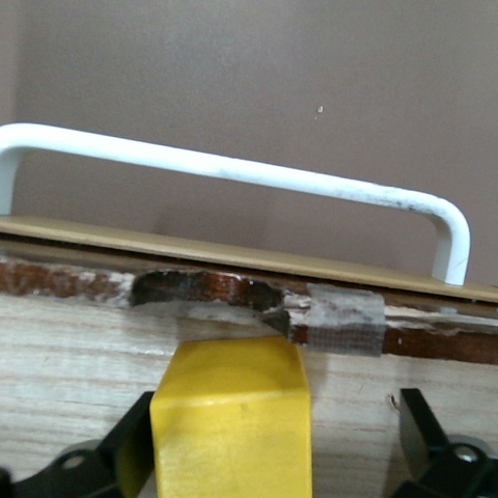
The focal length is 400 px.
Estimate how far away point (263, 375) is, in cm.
13.2
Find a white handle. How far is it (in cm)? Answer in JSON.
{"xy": [1, 149], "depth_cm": 11.9}
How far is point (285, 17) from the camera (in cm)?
25.4
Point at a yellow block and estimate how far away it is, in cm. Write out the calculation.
Position in the image: (231, 407)
Endpoints: (152, 420), (309, 417)
Span in pixels = √((309 − 152)² + (420 − 417)²) = 157 px
Physical span ≈ 4.7 cm
Depth = focal length × physical span / span in pixels = 400 × 4.7 / 157 = 12.0 cm
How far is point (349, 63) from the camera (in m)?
0.264
